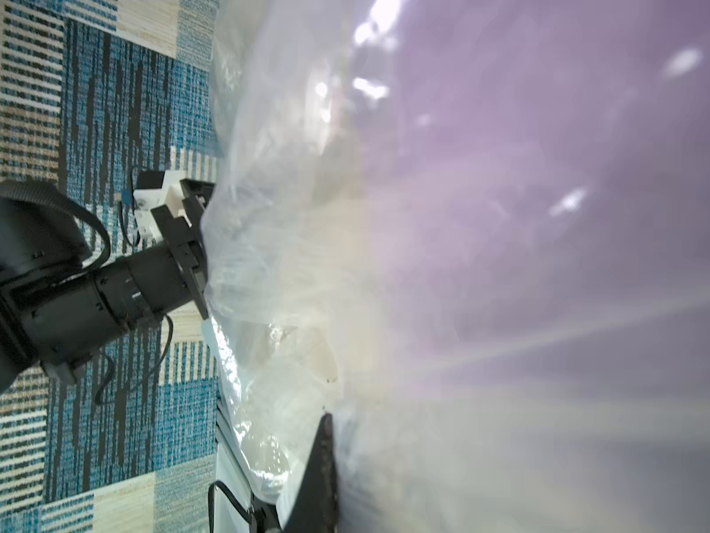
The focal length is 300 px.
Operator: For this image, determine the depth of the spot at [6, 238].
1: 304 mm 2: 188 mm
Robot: 2
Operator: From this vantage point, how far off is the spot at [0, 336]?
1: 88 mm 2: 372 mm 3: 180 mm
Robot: 3
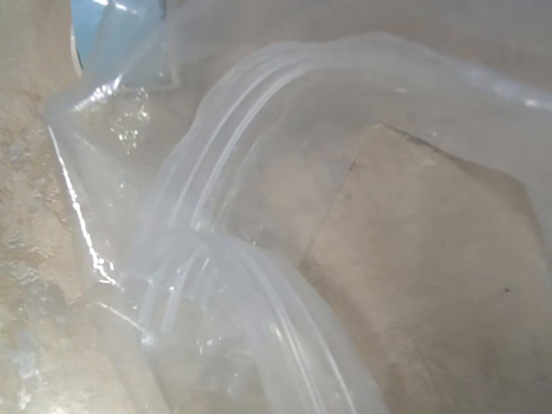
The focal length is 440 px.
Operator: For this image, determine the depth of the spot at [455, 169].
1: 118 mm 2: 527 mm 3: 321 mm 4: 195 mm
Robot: 4
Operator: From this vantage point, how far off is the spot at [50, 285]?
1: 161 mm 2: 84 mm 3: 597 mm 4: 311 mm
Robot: 1
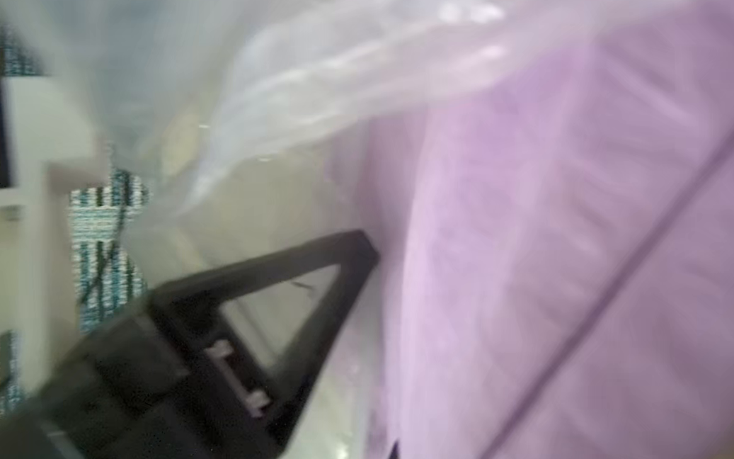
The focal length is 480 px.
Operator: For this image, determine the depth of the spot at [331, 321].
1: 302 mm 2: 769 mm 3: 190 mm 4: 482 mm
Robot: 3
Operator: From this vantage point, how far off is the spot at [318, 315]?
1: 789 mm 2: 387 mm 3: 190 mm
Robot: 3
